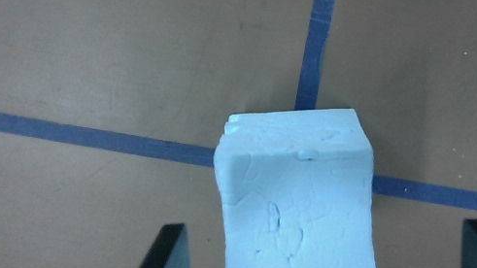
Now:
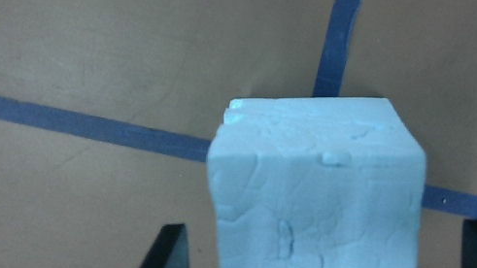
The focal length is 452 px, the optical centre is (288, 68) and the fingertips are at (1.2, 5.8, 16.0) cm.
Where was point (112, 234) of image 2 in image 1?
[136, 229]
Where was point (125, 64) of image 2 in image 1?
[144, 90]
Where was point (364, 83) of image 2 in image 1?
[335, 97]
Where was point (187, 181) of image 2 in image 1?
[196, 182]
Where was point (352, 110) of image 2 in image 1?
[324, 118]
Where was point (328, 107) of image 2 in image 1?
[306, 117]
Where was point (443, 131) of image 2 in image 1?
[400, 133]
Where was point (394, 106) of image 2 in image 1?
[358, 114]
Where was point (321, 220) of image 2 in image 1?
[299, 201]
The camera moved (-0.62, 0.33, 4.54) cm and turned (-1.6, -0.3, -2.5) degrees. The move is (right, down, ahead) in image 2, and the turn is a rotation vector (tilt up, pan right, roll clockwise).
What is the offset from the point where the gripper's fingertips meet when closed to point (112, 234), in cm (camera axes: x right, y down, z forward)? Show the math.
In image 1: (136, 229)
Lens distortion: small
With the camera's turn undone = (136, 229) rotated by (1.6, 0.3, 2.5) degrees = (133, 208)
Disparity in y = 208 - 234 = -26 px
Pixels from centre = 208 - 68 = 140 px
Depth = (focal length * move down - pixels from centre * move ahead) / disparity = (452 * 0.33 - 140 * 4.54) / (-26) = (149.16 - 635.6) / (-26) = -486.44 / (-26) = 18.7 cm
Right of the camera = (x - centre x) * depth / focal length = (112 - 288) * 18.7 / 452 = -7.3 cm
Down from the camera = (y - centre y) * depth / focal length = (234 - 68) * 18.7 / 452 = 6.9 cm
Offset = (right, down, depth) - fingertips = (-7.3, 6.9, 18.7) - (1.2, 5.8, 16.0) = (-8.5, 1.1, 2.7) cm
Between the fingers? no
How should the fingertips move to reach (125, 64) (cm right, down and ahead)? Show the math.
In image 1: (144, 90)
Lens distortion: small
With the camera's turn undone = (144, 90) rotated by (1.6, 0.3, 2.5) degrees = (146, 71)
Disparity in x = 146 - 125 = 21 px
Pixels from centre = 146 - 288 = -142 px
Depth = (focal length * move right - pixels from centre * move ahead) / disparity = (452 * (-0.62) - (-142) * 4.54) / 21 = (-280.24 - (-644.68)) / 21 = 364.44 / 21 = 17.4 cm
Right of the camera = (x - centre x) * depth / focal length = (125 - 288) * 17.4 / 452 = -6.3 cm
Down from the camera = (y - centre y) * depth / focal length = (64 - 68) * 17.4 / 452 = -0.2 cm
Offset = (right, down, depth) - fingertips = (-6.3, -0.2, 17.4) - (1.2, 5.8, 16.0) = (-7.5, -6.0, 1.4) cm
Between the fingers? no
